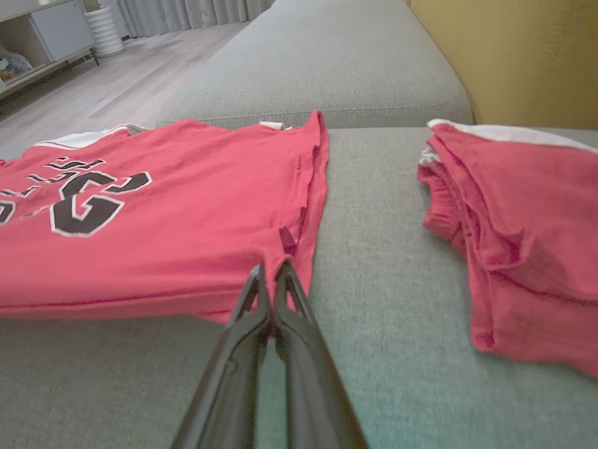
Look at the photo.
Looking at the point at <283, 203> and the point at <134, 330>, the one further back is the point at <283, 203>.
Comparing the point at <524, 34> with the point at <308, 216>, the object at greater depth is the point at <524, 34>.
From where the picture was taken, the point at <210, 188> is about 23.9 centimetres away.
The camera's distance to the point at <126, 46> comes out to 312.3 centimetres.
